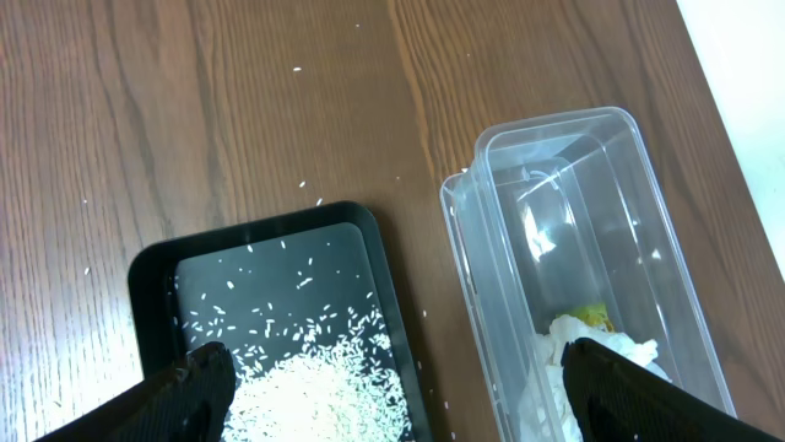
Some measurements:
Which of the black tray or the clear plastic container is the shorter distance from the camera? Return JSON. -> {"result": "black tray"}
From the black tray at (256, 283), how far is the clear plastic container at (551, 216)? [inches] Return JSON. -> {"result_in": 11.0}
